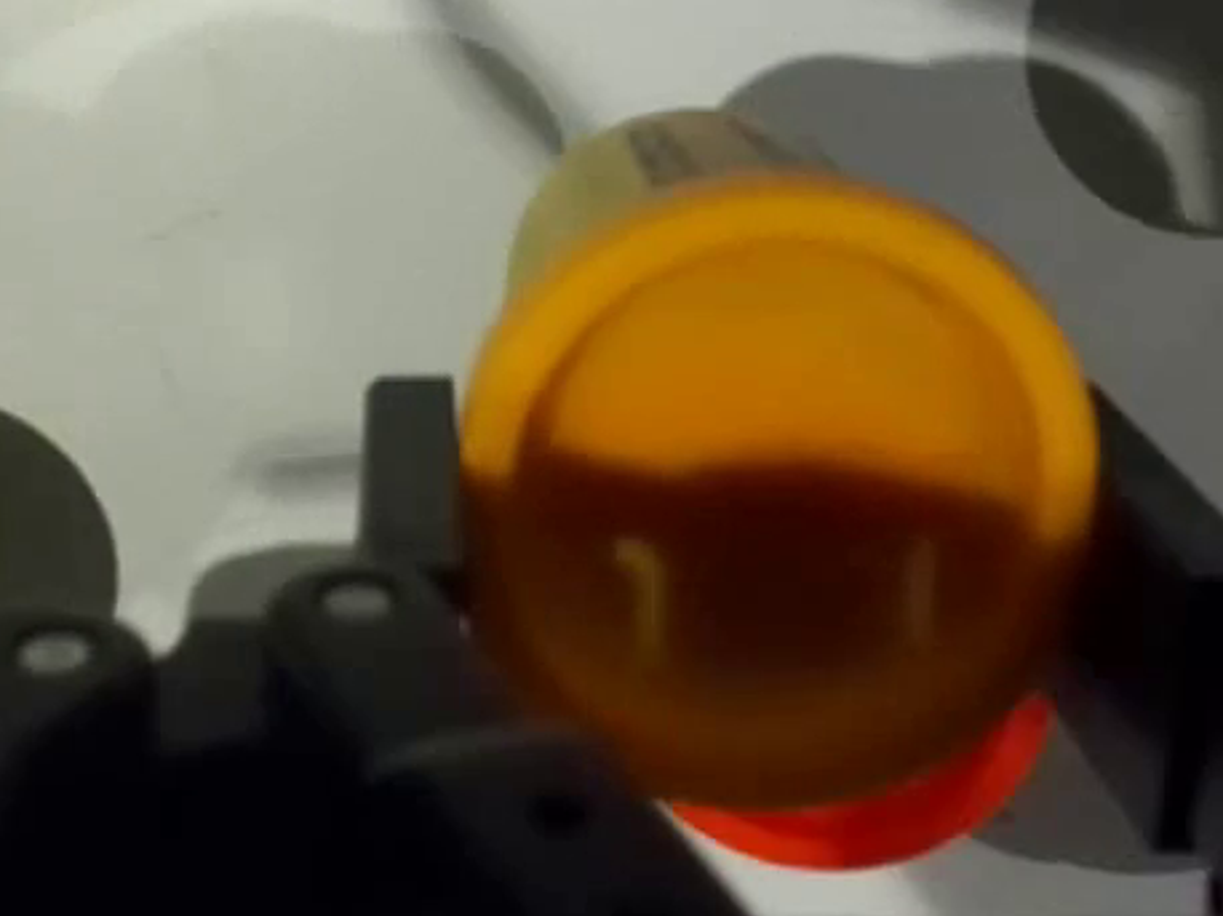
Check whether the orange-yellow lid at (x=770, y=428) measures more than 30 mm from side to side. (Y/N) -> Y
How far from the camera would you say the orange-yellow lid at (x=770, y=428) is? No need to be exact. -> Around 15 cm
